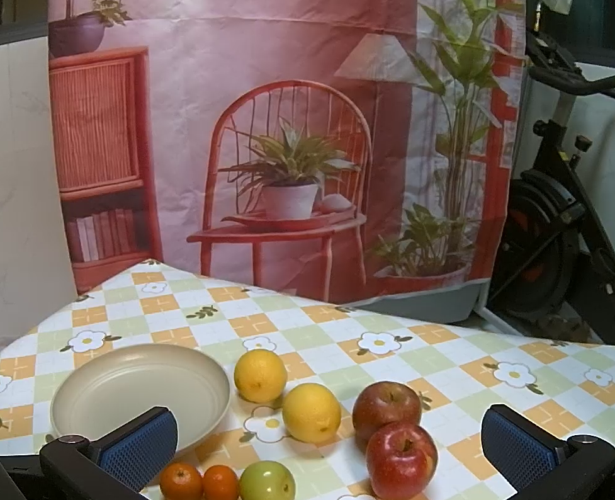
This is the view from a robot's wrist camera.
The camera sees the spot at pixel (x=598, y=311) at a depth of 120.3 centimeters.
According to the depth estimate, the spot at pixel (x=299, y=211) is 115.3 centimeters from the camera.
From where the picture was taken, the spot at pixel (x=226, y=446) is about 42.1 centimeters away.
